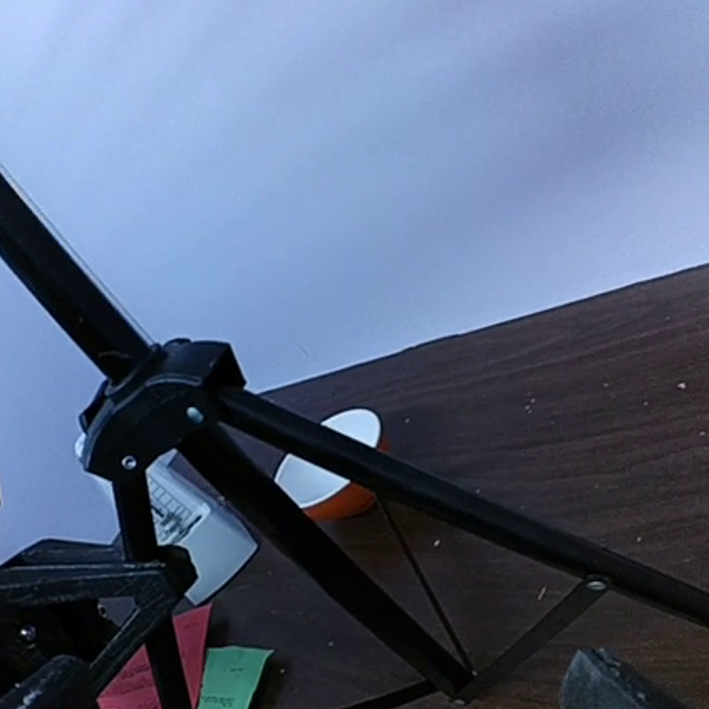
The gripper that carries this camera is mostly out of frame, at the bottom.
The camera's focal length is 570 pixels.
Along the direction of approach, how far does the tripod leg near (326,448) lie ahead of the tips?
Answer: Estimated 0.094 metres.
